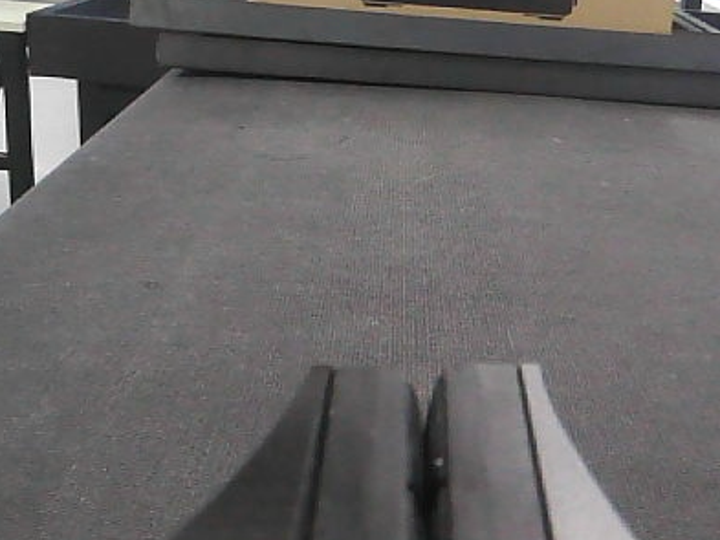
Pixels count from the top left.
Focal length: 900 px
further back: the spot at (28,447) or the spot at (499,32) ... spot at (499,32)
the spot at (587,518) camera depth (millimeters) ... 88
depth order the spot at (76,64) vs the spot at (700,92) - farther ... spot at (76,64)
farther from viewpoint the spot at (409,478) vs the spot at (99,522) ... spot at (99,522)
spatial distance the spot at (587,518) to the spot at (700,92) (millimeters) ... 935
